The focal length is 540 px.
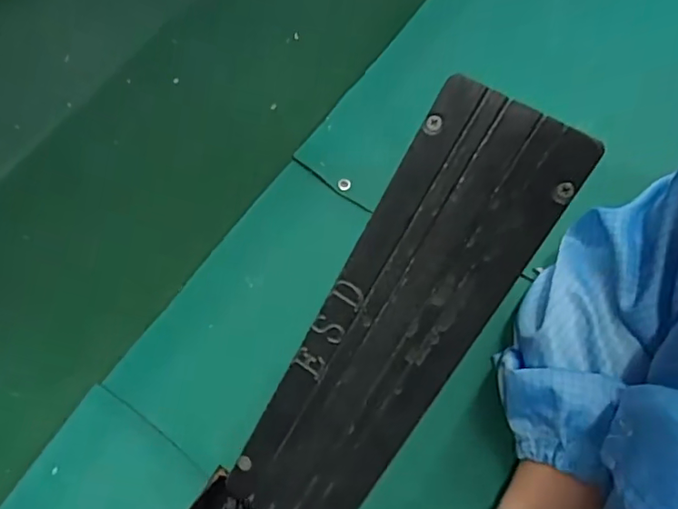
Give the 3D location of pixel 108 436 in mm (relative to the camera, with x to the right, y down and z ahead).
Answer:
(-158, 125, 354)

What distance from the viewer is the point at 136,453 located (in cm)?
35.2

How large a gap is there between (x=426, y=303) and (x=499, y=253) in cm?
4.3

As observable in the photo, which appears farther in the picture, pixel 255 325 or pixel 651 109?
pixel 651 109

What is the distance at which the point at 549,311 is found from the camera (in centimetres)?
35.3

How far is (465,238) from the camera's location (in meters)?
0.27

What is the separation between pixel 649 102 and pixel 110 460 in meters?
0.85

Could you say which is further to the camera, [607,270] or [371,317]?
[607,270]

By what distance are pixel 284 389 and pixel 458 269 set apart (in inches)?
4.84

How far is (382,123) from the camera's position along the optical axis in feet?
1.58

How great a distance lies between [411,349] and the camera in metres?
0.29

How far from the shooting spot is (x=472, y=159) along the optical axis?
0.879ft

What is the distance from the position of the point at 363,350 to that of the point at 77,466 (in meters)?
0.22

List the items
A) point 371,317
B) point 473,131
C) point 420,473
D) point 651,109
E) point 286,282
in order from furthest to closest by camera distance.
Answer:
point 651,109 > point 286,282 > point 420,473 > point 371,317 > point 473,131

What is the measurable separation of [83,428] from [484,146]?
311mm

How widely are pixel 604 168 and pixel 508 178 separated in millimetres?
708

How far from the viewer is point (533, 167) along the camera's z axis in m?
0.26

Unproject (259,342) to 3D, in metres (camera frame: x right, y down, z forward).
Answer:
(-0.058, 0.064, 0.388)

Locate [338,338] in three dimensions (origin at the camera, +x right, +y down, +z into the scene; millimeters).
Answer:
(-1, 47, 299)

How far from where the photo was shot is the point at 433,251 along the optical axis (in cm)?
27.7

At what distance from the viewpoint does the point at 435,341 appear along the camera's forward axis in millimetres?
281

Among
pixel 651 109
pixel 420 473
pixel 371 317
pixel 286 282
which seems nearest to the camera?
pixel 371 317

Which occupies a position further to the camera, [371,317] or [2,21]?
[2,21]
